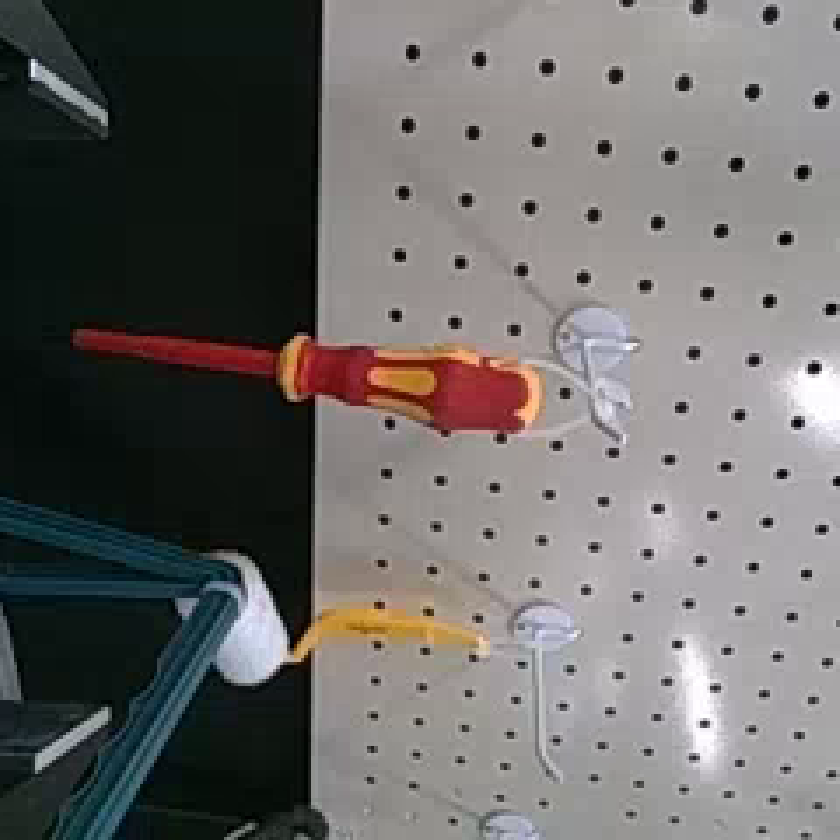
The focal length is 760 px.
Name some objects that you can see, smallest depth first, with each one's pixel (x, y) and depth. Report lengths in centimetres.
1. red and yellow screwdriver: [449, 390], 29.0 cm
2. white pegboard hook: [589, 344], 36.4 cm
3. white plastic part: [257, 645], 40.9 cm
4. yellow plastic hook: [355, 621], 42.2 cm
5. white pegboard hook: [540, 628], 43.4 cm

